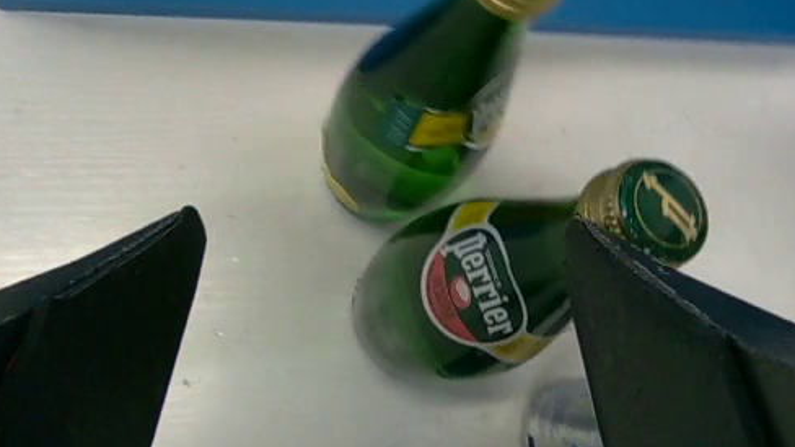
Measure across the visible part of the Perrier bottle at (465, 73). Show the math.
Real size ~ 4.5 cm
Edge pixels: (401, 24), (504, 104)
Size in the image = sqrt((504 - 401)**2 + (104 - 24)**2) = 130 px
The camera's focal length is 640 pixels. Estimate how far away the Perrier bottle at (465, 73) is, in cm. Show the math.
Distance from the camera = focal length * real size / size in the image = 640 * 4.5 / 130 = 22.2 cm
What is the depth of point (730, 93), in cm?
41.5
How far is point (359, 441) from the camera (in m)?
0.286
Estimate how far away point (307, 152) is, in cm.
32.5
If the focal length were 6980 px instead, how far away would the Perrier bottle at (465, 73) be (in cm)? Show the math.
Distance from the camera = focal length * real size / size in the image = 6980 * 4.5 / 130 = 241.6 cm
